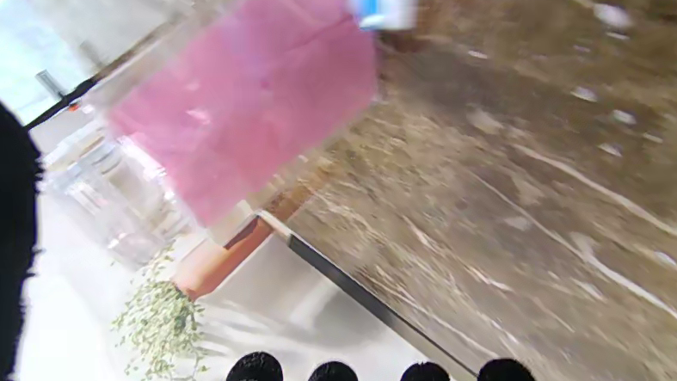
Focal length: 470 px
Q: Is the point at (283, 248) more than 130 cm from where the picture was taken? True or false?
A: False
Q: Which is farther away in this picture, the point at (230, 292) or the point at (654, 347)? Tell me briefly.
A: The more distant is the point at (230, 292).
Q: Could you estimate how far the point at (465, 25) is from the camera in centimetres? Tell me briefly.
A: It's 16.4 cm away.
